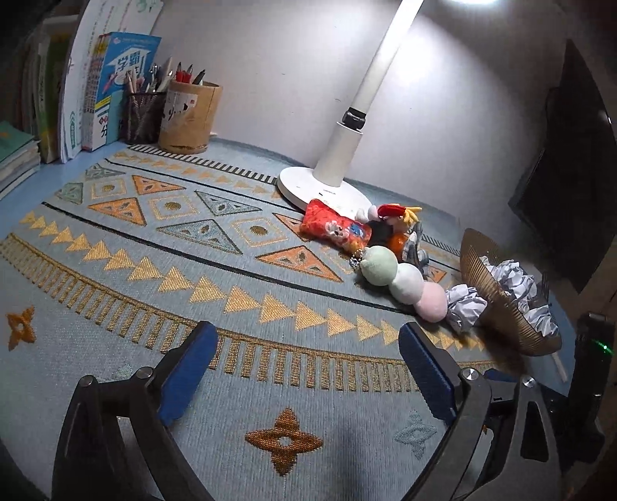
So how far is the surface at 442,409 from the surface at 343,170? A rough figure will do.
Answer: That's roughly 0.36 metres.
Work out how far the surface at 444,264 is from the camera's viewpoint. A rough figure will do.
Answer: About 0.36 metres from the camera.
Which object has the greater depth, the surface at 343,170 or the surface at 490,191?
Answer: It would be the surface at 490,191.
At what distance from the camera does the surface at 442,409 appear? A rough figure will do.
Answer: I'd say 0.06 metres.
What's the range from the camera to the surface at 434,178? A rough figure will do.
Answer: About 0.43 metres from the camera.
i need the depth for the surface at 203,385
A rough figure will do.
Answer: It's 0.11 metres away.
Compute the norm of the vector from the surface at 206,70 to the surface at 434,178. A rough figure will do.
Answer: About 0.50 metres, straight-line.
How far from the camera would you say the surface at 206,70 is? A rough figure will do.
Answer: Its depth is about 0.31 metres.
